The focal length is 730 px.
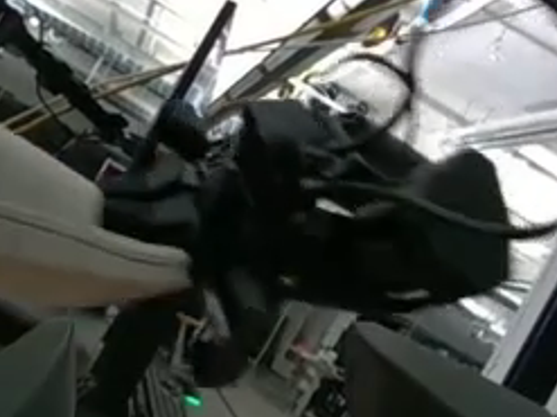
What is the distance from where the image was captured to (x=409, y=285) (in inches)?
15.88

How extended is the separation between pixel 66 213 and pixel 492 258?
21.1 cm

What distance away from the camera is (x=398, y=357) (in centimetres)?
9.4

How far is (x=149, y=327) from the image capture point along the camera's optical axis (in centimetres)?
65.7

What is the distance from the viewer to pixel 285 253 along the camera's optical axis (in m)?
0.397

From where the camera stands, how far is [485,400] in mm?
82

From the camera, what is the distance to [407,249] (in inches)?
15.51

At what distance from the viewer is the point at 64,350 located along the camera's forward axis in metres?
0.089

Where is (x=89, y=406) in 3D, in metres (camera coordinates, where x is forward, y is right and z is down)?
(0.650, -0.174, 0.183)

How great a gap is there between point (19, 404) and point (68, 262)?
254 mm

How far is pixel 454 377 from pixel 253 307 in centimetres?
28.1

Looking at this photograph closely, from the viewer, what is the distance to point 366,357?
9.8 cm

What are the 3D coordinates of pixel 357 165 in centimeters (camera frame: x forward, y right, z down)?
(40.1, 3.9, -2.2)

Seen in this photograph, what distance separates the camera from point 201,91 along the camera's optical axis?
1113 mm

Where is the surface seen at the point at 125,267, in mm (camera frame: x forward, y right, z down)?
(342, -74, 28)
